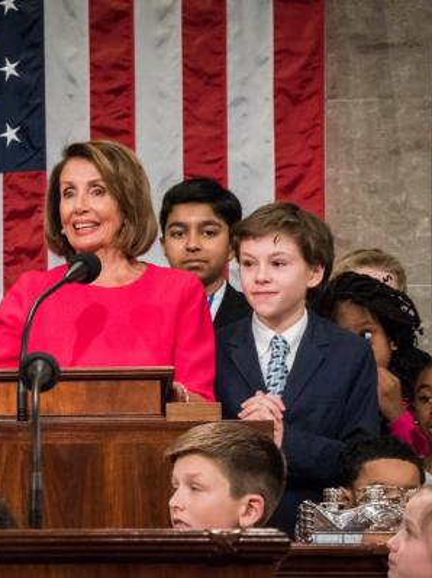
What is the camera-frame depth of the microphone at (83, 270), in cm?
952.3
